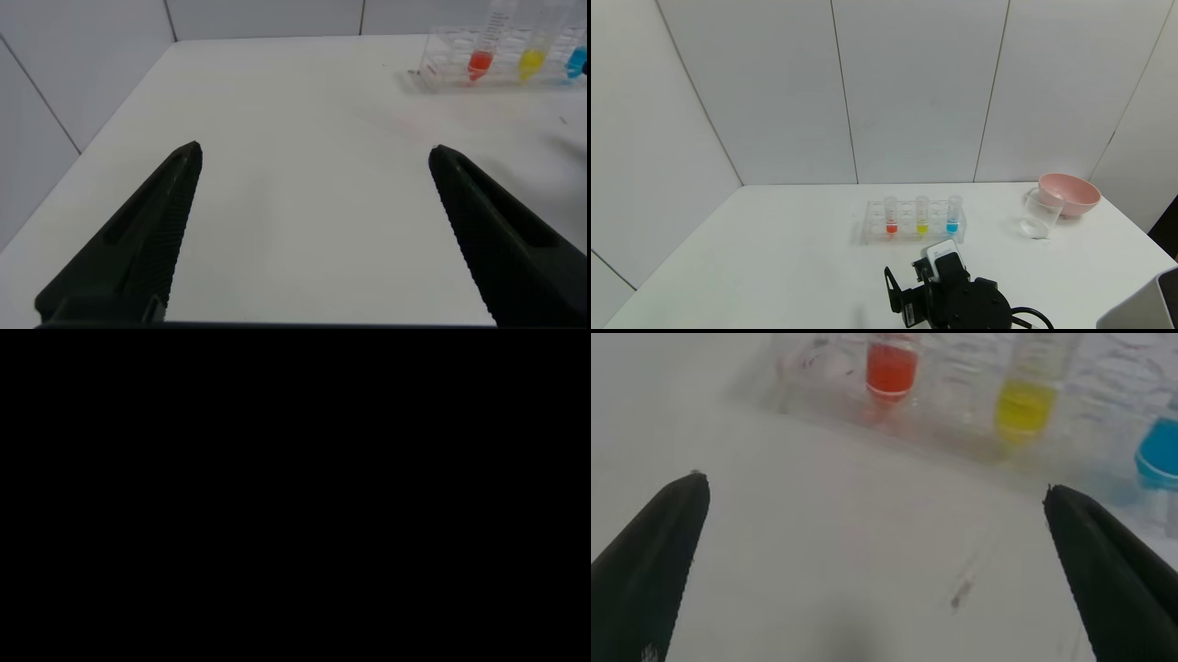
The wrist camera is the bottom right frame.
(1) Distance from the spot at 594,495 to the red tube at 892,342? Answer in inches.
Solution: 7.2 inches
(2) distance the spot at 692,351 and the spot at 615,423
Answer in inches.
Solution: 3.4 inches
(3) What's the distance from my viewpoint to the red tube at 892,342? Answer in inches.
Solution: 9.3 inches
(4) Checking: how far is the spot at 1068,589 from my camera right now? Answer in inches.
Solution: 8.8 inches
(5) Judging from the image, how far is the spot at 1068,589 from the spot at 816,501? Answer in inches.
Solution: 5.3 inches
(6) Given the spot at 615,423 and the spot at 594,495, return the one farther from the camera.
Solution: the spot at 615,423
